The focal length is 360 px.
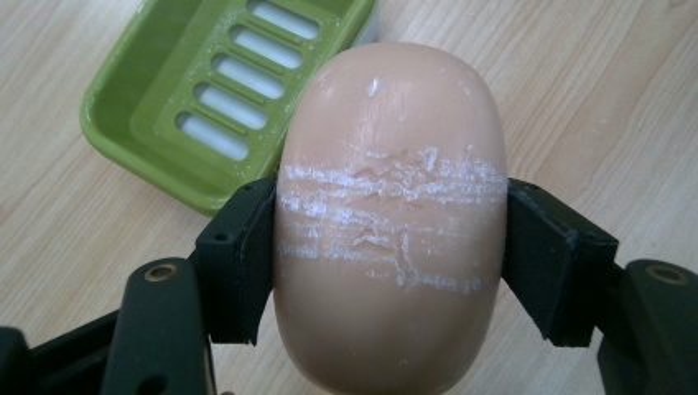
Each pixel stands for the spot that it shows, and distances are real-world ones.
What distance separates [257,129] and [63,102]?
118mm

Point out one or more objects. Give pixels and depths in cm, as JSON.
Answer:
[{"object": "green soap dish", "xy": [155, 106], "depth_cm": 17.6}]

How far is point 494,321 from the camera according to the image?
16.0cm

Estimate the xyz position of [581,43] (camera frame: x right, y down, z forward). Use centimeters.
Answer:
(11.2, -7.5, 17.1)

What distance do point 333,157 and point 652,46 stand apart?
7.15 inches

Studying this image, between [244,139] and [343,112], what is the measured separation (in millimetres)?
106

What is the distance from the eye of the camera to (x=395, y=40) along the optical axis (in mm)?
181

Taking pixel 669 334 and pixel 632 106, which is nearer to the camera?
pixel 669 334

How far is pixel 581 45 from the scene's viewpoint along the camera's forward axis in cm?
17.1

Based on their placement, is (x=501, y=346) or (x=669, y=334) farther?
(x=501, y=346)

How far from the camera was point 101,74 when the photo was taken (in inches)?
6.07

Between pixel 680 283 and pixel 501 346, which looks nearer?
pixel 680 283

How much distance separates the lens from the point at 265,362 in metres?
0.166

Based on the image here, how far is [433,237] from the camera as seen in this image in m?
0.076

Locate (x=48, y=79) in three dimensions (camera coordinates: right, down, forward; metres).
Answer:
(-0.171, -0.067, 0.201)

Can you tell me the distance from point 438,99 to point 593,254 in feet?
0.145

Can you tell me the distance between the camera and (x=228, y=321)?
0.072 meters

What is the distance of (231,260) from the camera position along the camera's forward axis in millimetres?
68
